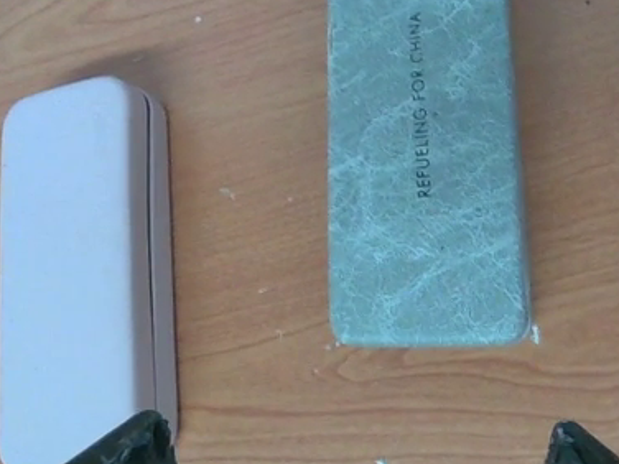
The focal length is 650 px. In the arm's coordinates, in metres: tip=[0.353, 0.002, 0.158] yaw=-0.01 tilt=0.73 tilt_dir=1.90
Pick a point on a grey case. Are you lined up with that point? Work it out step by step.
Grey case: pixel (425, 176)
Spot straight below the gripper: (482, 387)
Gap right in the image ≈ -0.012 m
Gap up in the image ≈ 0.070 m
Image right, in the arm's axes = (cos(yaw), sin(yaw)) = (cos(-0.01), sin(-0.01)) = (1.000, -0.010)
Image up, in the arm's axes = (-sin(yaw), cos(yaw)) = (0.010, 1.000)
Move = gap right · image right + gap up · image up = -0.012 · (1.000, -0.010) + 0.070 · (0.010, 1.000) = (-0.011, 0.070) m
New position = tip + move = (0.353, 0.002) + (-0.011, 0.070) = (0.342, 0.072) m
Length of the move = √((-0.011)² + 0.070²) = 0.071 m
Lined up (within 0.02 m)? 0.071 ≥ 0.02, so no
